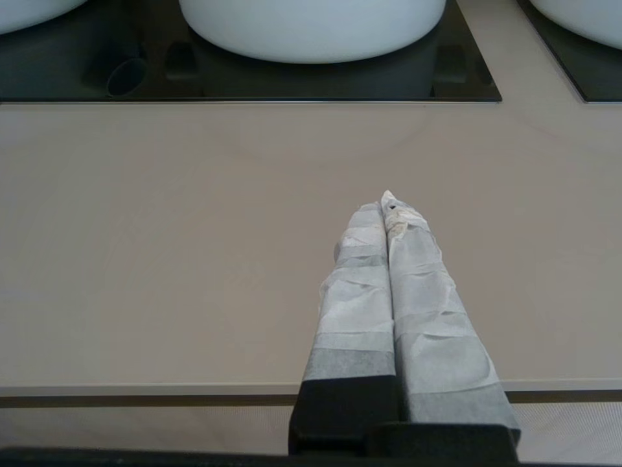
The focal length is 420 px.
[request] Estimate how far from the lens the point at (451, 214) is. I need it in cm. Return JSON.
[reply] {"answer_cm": 29.6}
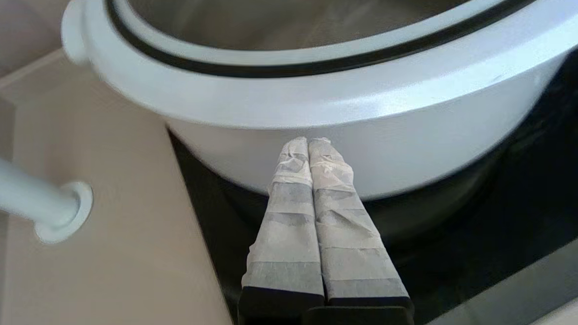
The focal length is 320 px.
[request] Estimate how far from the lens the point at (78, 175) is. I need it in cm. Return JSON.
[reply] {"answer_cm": 29.5}
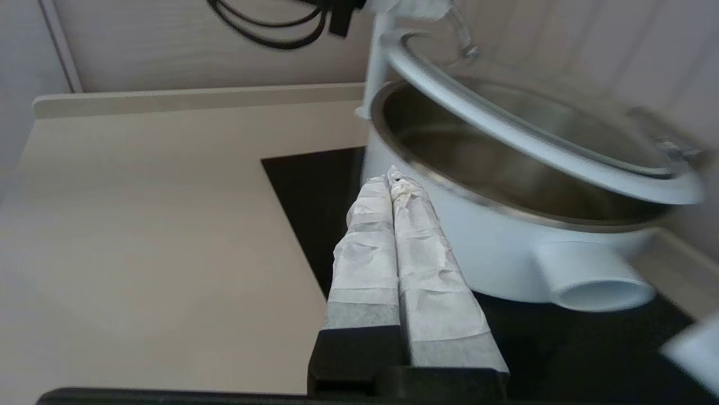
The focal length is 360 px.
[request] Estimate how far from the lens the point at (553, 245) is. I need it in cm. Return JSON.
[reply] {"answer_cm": 29.6}
